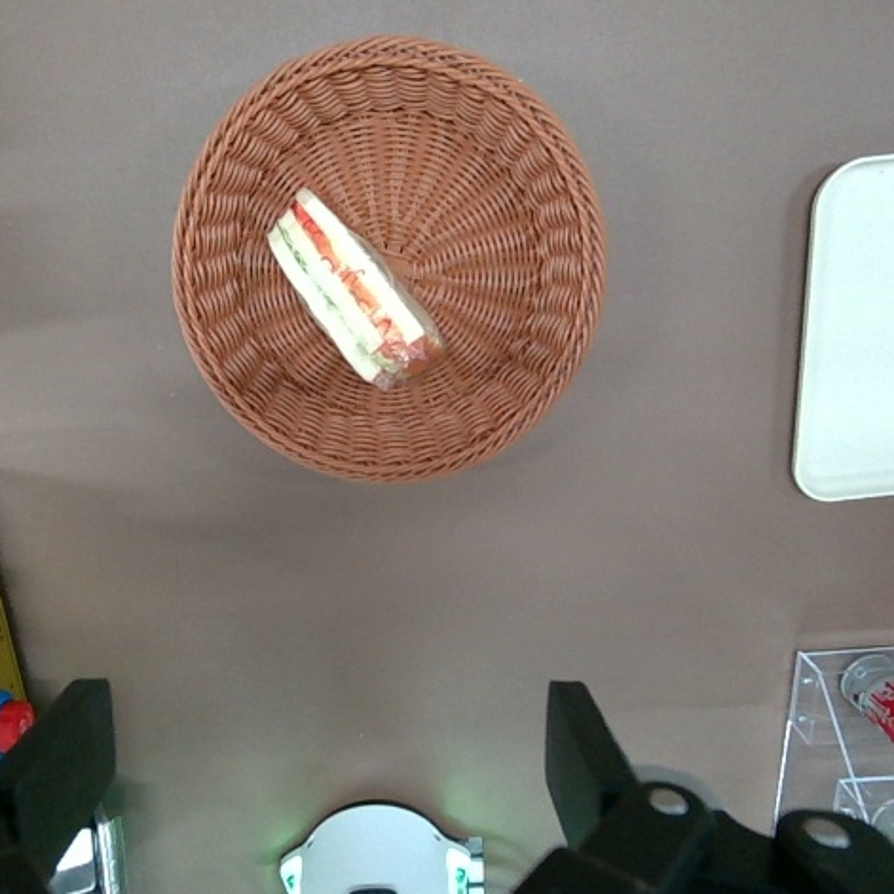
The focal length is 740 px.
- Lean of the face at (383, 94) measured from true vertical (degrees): 28
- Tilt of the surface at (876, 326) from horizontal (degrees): 0
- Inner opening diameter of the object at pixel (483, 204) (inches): 10.8
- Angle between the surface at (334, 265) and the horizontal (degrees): 43
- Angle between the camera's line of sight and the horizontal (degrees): 71
